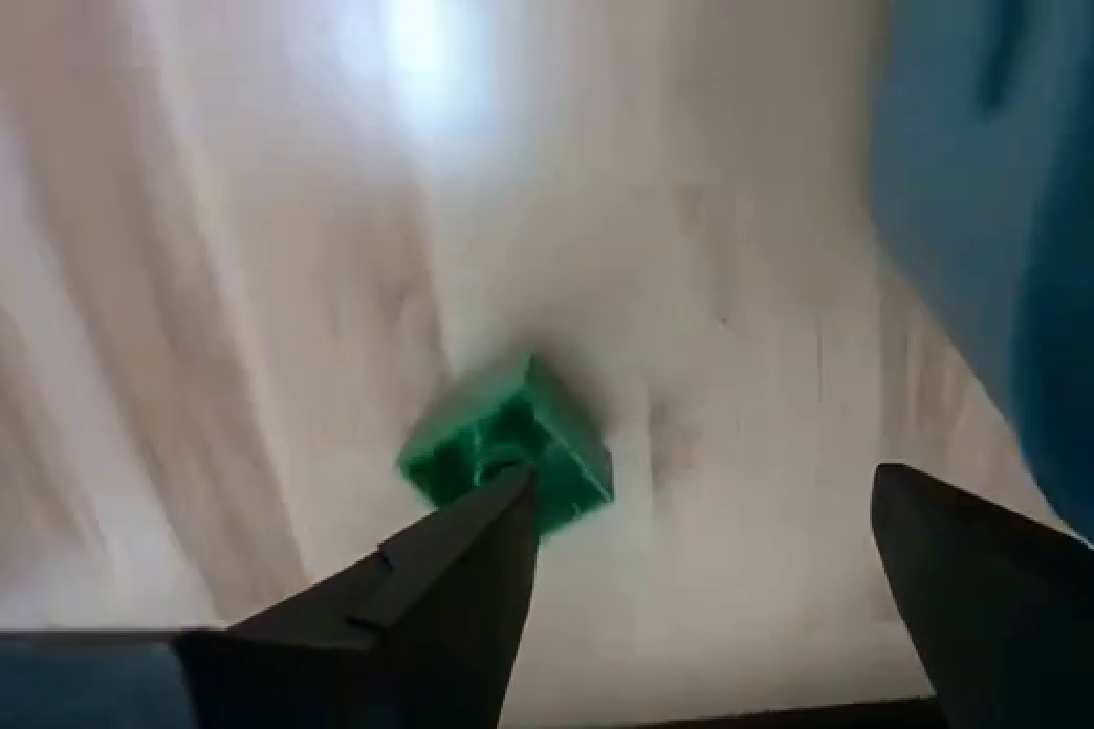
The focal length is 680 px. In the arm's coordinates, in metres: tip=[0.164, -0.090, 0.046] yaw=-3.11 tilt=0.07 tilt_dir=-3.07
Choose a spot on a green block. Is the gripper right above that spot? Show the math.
Green block: at (506, 422)
Going straight down, the gripper lands at: (670, 394)
Gap right in the image ≈ -0.035 m
Gap up in the image ≈ 0.000 m
Image right, in the arm's axes = (cos(yaw), sin(yaw)) = (cos(-3.11), sin(-3.11)) = (-1.000, -0.032)
Image up, in the arm's axes = (-sin(yaw), cos(yaw)) = (0.032, -1.000)
Move = gap right × image right + gap up × image up = -0.035 × (-1.000, -0.032) + 0.000 × (0.032, -1.000) = (0.035, 0.001) m
New position = tip + move = (0.164, -0.090) + (0.035, 0.001) = (0.199, -0.089) m
Length of the move = √(0.035² + 0.001²) = 0.035 m
Lined up (within 0.02 m)? 0.035 ≥ 0.02, so no
